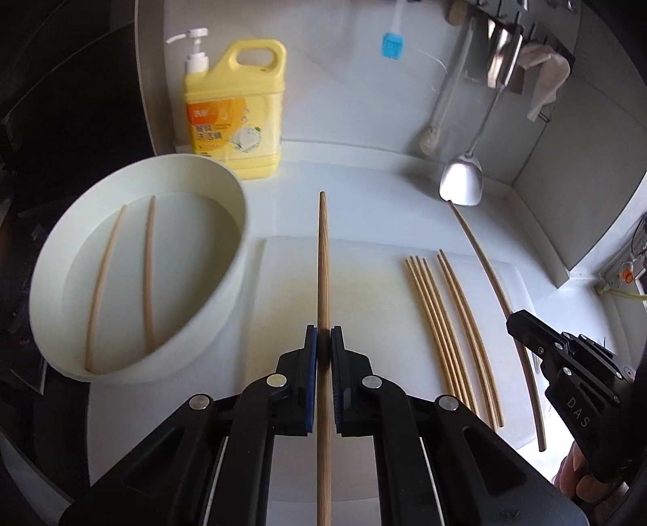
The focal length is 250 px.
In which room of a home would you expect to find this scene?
Kitchen
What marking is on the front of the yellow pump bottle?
It has a label with an orange patch and a picture on it.
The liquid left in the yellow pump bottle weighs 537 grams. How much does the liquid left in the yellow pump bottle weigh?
The liquid left in the bottle weighs 537 grams.
Is the chopstick at (x=322, y=259) at a shallower depth than the white cutting board at (x=364, y=291)?
yes
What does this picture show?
A black gripper holds a wooden chopstick upright above a white work surface, with more chopsticks, a white basin and a yellow pump bottle nearby.
Does the surface at (x=370, y=287) sit beyond the 0.6 meters mark from the camera?
no
Compute the depth of the yellow detergent bottle at (x=234, y=117) in camera coordinates.
0.267 meters
